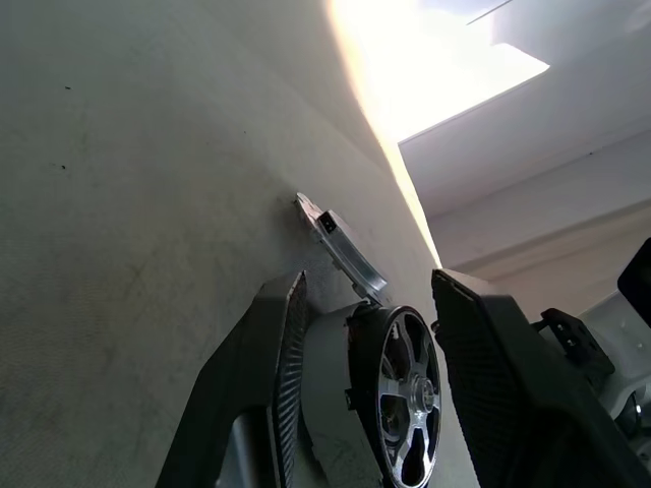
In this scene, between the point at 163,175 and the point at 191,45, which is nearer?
the point at 163,175

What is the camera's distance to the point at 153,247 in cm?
13.1

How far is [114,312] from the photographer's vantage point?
110 millimetres

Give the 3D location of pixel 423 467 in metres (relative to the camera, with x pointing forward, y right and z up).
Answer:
(0.175, 0.043, -0.098)

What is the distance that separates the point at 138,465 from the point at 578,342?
23.6 centimetres

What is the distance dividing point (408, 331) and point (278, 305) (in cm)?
13.3

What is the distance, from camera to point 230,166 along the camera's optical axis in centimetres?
18.9

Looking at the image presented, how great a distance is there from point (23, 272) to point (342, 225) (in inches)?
5.59

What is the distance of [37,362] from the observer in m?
0.09

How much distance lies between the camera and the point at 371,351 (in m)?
0.16

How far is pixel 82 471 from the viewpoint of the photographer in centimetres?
8.8

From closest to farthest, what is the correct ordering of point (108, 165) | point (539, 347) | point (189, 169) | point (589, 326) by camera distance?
point (539, 347) → point (108, 165) → point (189, 169) → point (589, 326)

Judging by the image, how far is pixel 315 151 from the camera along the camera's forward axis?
11.95 inches

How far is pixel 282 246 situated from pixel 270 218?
0.02 m

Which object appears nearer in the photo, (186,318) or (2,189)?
(2,189)

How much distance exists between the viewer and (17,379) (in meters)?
0.09

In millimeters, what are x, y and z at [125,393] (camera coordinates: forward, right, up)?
(104, -53, -39)

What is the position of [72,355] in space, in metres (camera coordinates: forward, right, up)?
(0.097, -0.062, -0.027)

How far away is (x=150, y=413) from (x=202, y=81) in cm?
15.7

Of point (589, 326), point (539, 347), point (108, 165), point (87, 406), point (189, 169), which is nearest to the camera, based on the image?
point (539, 347)

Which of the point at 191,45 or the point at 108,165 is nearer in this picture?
the point at 108,165

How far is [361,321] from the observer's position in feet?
0.59

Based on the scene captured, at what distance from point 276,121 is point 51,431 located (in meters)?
0.21
